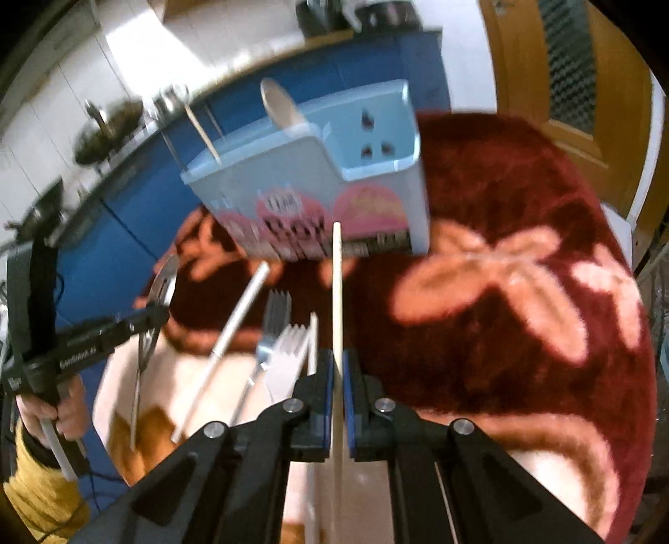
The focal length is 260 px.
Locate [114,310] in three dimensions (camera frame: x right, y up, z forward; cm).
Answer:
(-70.7, -6.4, 59.5)

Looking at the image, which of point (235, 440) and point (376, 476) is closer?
point (235, 440)

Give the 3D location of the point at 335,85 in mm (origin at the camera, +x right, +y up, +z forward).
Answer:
(-1, 728, 701)

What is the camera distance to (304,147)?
138 mm

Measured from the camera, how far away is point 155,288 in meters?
0.195

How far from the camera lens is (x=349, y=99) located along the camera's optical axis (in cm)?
15.4

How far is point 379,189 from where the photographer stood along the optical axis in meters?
0.157

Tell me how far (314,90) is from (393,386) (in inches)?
35.84

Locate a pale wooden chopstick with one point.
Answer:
(337, 293)

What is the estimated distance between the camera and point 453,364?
132 millimetres

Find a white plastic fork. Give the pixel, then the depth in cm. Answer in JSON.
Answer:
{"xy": [289, 360], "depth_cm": 16.2}

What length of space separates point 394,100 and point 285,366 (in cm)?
19.9

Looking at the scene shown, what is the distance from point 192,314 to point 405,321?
211 mm

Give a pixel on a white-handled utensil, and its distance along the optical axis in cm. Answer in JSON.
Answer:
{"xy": [238, 322], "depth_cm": 20.5}

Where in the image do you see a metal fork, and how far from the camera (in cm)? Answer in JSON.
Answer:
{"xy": [274, 318], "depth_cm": 19.2}

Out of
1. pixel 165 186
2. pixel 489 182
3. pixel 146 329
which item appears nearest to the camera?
pixel 146 329

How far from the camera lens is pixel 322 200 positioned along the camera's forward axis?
0.565 feet

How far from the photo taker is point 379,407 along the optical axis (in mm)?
78

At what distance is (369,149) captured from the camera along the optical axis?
0.188 meters

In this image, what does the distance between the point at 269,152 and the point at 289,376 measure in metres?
0.144

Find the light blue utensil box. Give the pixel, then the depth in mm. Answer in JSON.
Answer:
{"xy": [318, 184], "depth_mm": 161}

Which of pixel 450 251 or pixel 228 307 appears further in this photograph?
pixel 228 307
